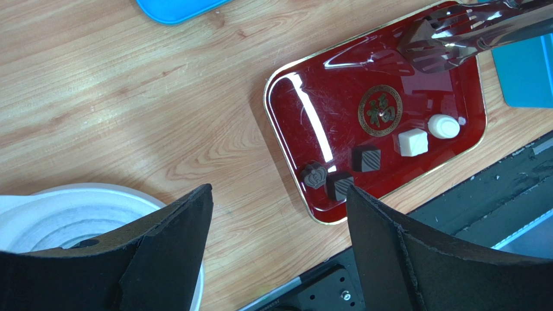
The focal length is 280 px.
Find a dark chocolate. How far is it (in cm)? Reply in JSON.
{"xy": [338, 179], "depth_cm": 28.7}
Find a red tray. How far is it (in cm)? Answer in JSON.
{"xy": [321, 90], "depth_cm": 27.9}
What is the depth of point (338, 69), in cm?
27.9
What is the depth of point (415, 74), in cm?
30.5
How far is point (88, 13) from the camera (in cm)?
21.7
